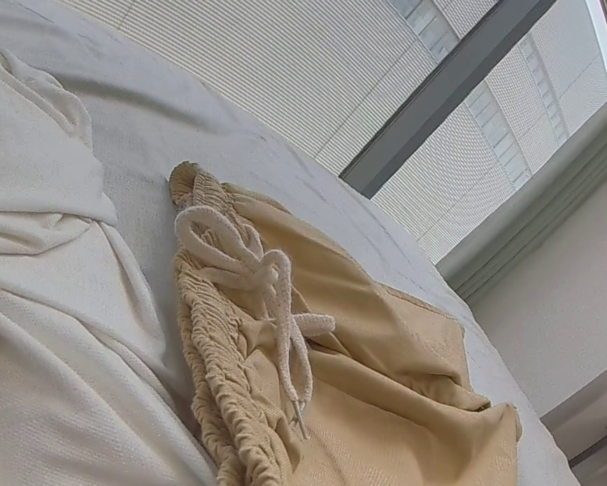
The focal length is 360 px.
Between the surface at [378, 52] and the surface at [12, 166], how far is it? (Unit: feet) Tell me briefly.
Answer: About 5 ft, straight-line.
Between the surface at [550, 384] and the surface at [354, 241], how far is it? (Unit: feet) Tell me briefly.
Answer: About 6 ft, straight-line.
Between the surface at [298, 52] and the surface at [544, 403], how far is it? (Unit: feet) Tell me briefly.
Answer: About 6 ft, straight-line.
